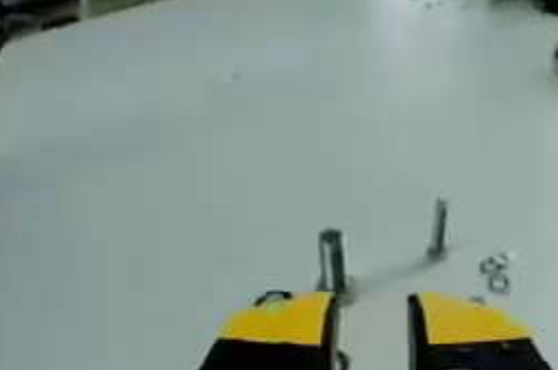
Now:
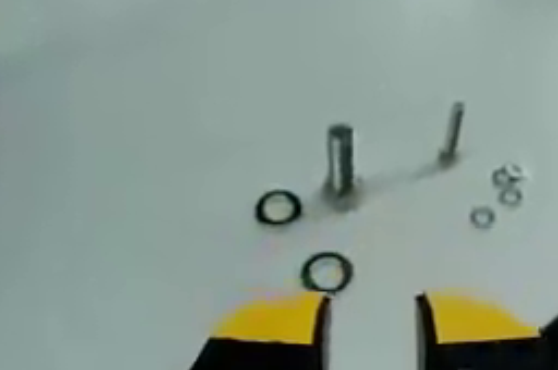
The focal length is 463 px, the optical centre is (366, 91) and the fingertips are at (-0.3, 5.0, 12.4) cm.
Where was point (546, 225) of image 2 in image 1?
[536, 306]
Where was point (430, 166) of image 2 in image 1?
[419, 262]
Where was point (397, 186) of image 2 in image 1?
[388, 282]
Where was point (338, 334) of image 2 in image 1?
out of view
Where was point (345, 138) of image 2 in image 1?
[335, 242]
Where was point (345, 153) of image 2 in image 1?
[336, 256]
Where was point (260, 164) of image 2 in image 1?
[257, 265]
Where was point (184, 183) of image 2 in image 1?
[185, 283]
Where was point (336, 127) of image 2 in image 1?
[327, 232]
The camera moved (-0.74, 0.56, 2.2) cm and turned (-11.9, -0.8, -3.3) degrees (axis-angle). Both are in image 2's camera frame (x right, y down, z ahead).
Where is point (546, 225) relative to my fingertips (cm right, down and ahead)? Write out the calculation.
Match in image 1: (536, 306)
Lens distortion: too large to triangulate
Estimated depth ≈ 32.4 cm
Right of the camera ≈ 13.7 cm
Down from the camera ≈ 10.2 cm
From the fingertips = (right, down, depth) - fingertips = (13.7, 10.2, 32.4) - (-0.3, 5.0, 12.4) = (14.0, 5.2, 20.0) cm
Between the fingers? no
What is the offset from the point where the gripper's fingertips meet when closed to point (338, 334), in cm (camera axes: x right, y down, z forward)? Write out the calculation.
Match in image 1: out of view, so can't triangulate
Estimated depth ≈ 26.2 cm
Right of the camera ≈ -1.7 cm
Down from the camera ≈ 15.3 cm
From the fingertips = (right, down, depth) - fingertips = (-1.7, 15.3, 26.2) - (-0.3, 5.0, 12.4) = (-1.4, 10.3, 13.8) cm
Between the fingers? no
